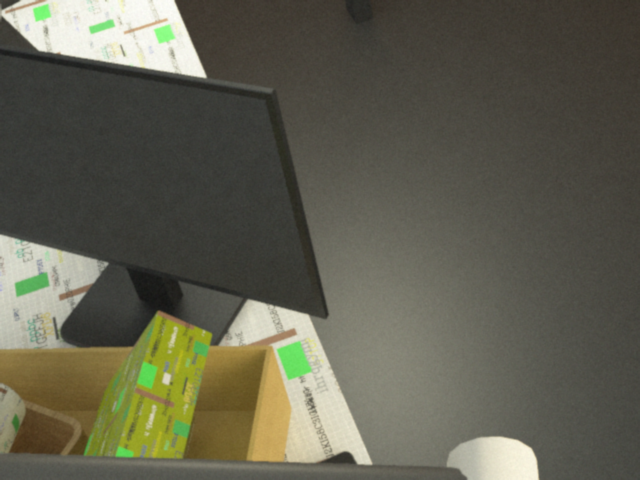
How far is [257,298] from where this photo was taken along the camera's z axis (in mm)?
1242

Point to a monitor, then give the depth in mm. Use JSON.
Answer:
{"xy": [153, 192], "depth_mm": 1177}

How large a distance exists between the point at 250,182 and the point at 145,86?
145 mm

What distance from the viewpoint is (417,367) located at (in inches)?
81.25

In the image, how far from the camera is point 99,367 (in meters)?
1.21

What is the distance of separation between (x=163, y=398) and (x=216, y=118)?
0.915ft

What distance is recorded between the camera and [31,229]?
135.9 cm

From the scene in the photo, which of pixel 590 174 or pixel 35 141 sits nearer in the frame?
pixel 35 141

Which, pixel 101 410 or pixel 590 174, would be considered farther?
pixel 590 174

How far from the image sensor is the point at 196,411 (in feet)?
4.11

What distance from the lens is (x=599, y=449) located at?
73.70 inches

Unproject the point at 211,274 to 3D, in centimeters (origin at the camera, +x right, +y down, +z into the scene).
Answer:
(-13.0, 4.1, 124.7)

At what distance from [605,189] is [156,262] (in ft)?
4.40

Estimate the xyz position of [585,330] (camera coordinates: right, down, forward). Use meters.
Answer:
(0.524, 0.179, 2.061)

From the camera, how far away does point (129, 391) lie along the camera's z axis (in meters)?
1.01

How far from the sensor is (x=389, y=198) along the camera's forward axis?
2415mm

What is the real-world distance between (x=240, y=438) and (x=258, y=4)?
6.851 ft
